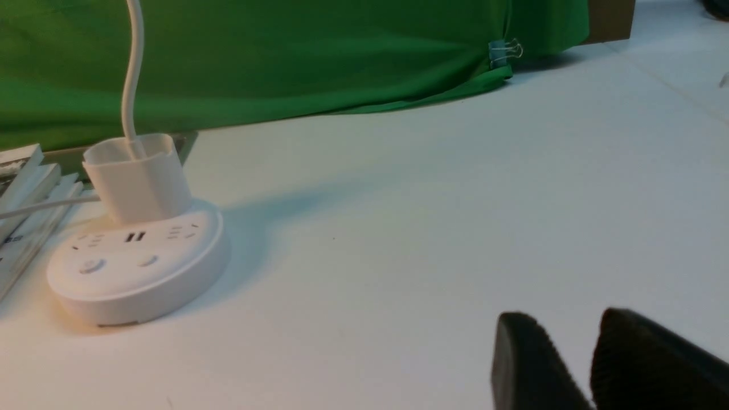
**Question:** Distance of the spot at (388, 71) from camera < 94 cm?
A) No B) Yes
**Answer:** B

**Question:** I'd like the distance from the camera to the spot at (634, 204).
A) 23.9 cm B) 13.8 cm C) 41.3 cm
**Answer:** C

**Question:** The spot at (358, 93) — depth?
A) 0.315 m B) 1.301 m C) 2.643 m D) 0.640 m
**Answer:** D

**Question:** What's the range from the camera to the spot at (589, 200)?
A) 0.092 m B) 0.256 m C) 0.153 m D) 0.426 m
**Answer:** D

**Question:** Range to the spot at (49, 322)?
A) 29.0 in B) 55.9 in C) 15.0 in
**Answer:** C

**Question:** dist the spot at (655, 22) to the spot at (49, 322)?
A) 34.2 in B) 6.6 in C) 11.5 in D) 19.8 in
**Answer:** A

